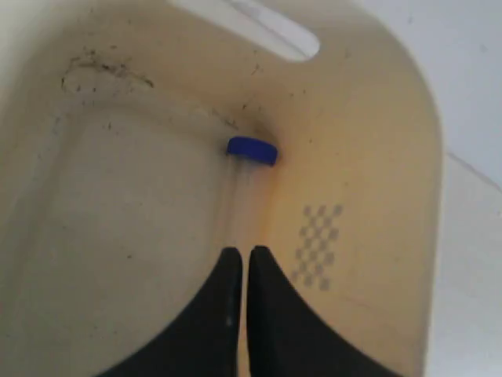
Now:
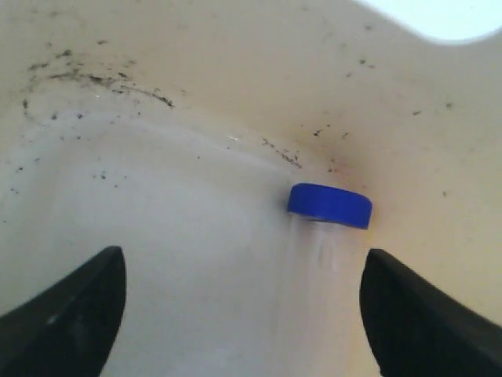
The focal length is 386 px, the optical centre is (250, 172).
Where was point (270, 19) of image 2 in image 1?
[210, 41]
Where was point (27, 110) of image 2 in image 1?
[63, 84]
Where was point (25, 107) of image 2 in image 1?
[62, 82]
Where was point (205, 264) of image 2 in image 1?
[173, 186]
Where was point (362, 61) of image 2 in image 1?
[257, 67]
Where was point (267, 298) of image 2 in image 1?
[212, 209]
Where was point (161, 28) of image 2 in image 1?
[150, 41]
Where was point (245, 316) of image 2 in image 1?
[198, 219]
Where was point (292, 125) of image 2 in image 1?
[229, 100]
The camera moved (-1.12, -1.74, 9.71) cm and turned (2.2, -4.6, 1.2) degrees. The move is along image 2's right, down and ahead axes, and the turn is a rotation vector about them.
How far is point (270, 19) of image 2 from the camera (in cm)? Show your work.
Same point in image 1: (210, 41)
Lens distortion: small
With the camera's turn undone = (210, 41) rotated by (-2.2, 4.6, -1.2) degrees = (239, 58)
Parallax in y = 58 - 19 = 39 px
Pixels from centre = 58 - 172 = -114 px
Depth = (focal length · move down - pixels from centre · move ahead) / parallax = (386 · (-1.74) - (-114) · 9.71) / 39 = (-671.64 - (-1106.94)) / 39 = 435.3 / 39 = 11.2 cm
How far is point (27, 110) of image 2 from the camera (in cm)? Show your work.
Same point in image 1: (63, 84)
Lens distortion: small
With the camera's turn undone = (63, 84) rotated by (-2.2, 4.6, -1.2) degrees = (100, 106)
Parallax in x = 100 - 27 = 73 px
Pixels from centre = 100 - 250 = -150 px
Depth = (focal length · move right - pixels from centre · move ahead) / parallax = (386 · (-1.12) - (-150) · 9.71) / 73 = (-432.32 - (-1456.5)) / 73 = 1024.18 / 73 = 14.0 cm
